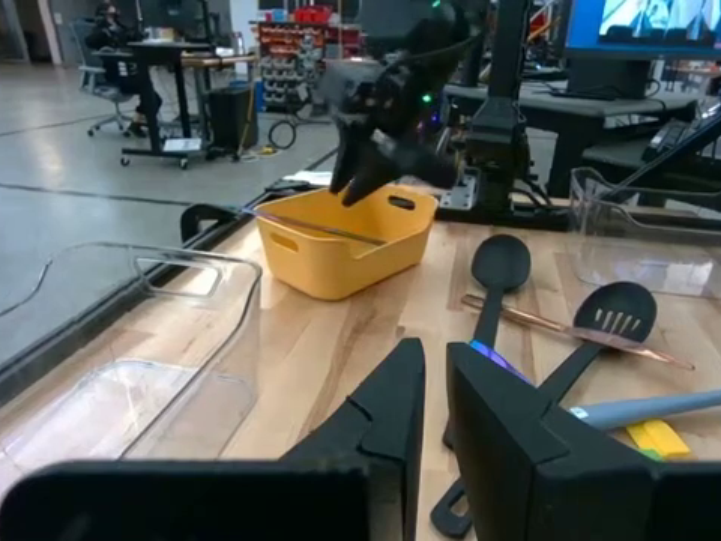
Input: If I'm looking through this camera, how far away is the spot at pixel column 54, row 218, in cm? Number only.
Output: 283.9
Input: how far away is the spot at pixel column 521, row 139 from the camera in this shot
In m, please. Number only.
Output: 0.715
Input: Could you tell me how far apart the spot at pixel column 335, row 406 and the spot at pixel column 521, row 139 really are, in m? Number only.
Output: 0.517
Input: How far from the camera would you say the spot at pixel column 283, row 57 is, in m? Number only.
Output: 4.484
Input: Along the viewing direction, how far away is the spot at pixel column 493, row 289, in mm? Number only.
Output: 556
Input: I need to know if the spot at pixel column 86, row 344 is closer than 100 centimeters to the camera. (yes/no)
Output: yes
